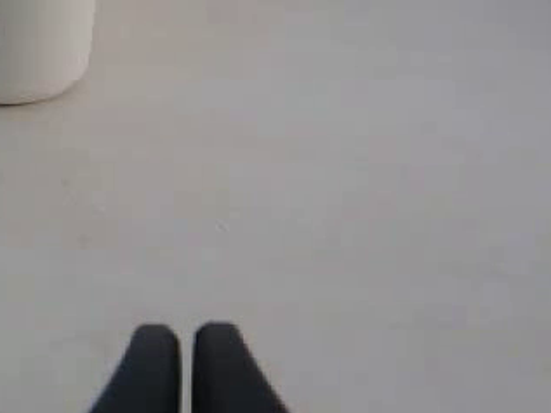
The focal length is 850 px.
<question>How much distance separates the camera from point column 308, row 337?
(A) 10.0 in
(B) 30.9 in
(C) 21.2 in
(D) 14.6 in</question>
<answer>(D)</answer>
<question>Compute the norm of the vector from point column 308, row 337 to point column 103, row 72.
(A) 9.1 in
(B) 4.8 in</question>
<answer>(A)</answer>
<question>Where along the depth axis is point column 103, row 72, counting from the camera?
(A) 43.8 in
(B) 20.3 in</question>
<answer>(B)</answer>
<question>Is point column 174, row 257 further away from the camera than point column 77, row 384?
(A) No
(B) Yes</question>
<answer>(B)</answer>
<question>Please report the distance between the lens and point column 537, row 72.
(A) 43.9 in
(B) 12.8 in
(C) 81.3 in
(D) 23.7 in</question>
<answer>(D)</answer>
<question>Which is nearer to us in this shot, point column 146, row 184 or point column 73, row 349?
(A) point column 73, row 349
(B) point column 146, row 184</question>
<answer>(A)</answer>
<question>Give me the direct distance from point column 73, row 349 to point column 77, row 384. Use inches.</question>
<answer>0.7 in.</answer>
